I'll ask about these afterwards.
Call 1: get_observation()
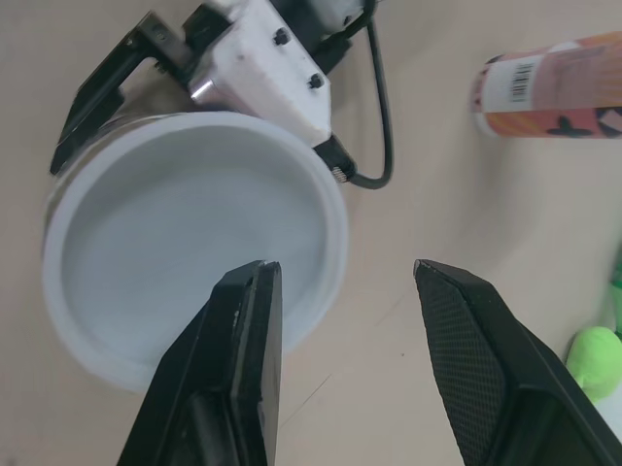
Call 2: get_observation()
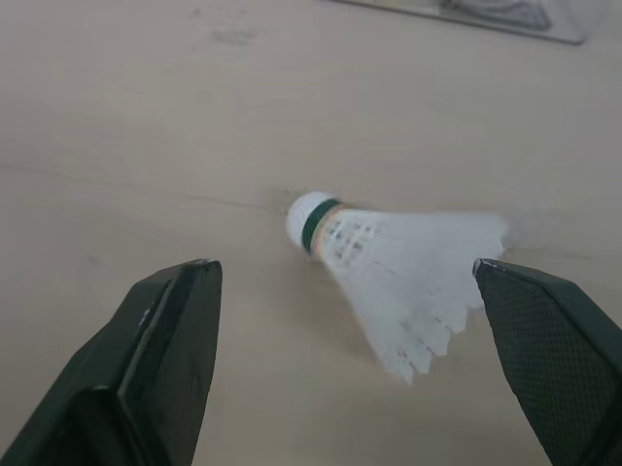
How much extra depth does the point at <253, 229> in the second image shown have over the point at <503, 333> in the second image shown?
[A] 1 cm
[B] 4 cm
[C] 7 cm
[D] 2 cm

[C]

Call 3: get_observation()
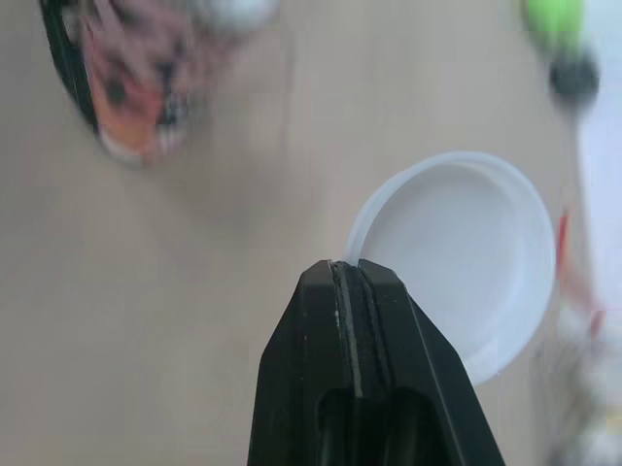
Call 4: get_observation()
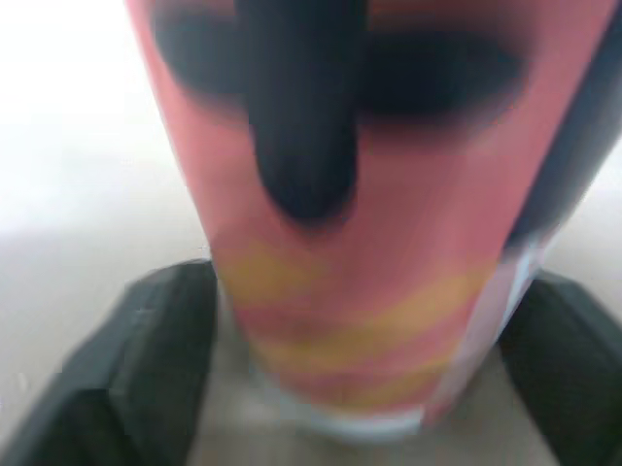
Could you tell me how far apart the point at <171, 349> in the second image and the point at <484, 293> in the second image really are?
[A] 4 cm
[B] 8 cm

[B]

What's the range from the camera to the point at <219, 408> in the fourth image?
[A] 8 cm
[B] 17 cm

[A]

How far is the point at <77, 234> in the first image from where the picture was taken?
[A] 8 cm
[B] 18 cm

[A]

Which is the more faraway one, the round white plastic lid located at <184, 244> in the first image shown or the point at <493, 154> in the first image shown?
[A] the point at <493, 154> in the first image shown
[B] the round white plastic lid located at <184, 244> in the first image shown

[A]

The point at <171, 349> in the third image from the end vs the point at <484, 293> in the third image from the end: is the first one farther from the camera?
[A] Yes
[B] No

[B]

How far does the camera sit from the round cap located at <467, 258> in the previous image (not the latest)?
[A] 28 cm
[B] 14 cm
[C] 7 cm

[B]

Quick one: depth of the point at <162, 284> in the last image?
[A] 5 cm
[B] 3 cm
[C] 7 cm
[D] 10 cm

[C]

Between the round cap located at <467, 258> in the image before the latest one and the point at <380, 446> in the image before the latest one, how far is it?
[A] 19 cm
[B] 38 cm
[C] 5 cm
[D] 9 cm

[D]

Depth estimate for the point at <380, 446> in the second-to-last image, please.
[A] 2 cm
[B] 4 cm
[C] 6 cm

[C]

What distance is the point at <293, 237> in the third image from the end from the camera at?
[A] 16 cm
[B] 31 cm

[A]

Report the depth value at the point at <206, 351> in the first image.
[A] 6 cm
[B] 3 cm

[A]

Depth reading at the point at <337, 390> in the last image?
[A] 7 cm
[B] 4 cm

[A]

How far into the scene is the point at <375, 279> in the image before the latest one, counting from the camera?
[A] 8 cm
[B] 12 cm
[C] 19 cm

[A]

